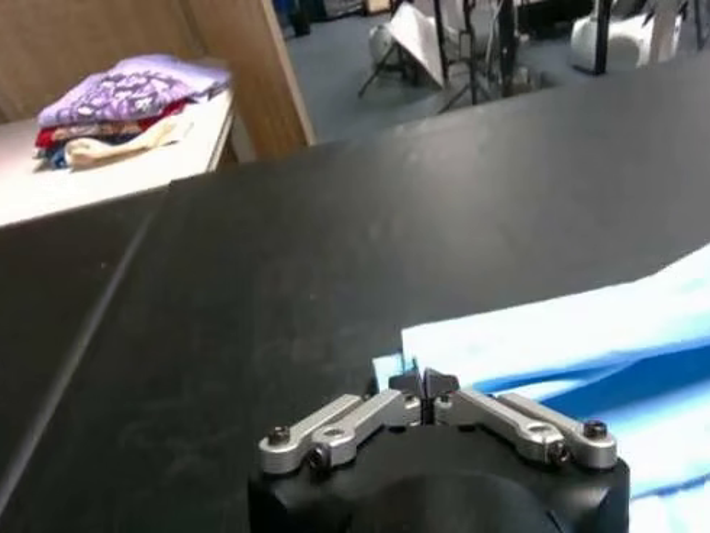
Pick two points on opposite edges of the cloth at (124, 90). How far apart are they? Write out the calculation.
Actual size ~ 31.6 cm
Endpoints: (43, 108), (220, 69)
Size in pixels = sqrt((220 - 43)**2 + (108 - 69)**2) = 181 px
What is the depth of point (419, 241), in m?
0.404
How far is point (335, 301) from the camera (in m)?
0.362
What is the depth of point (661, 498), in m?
0.230
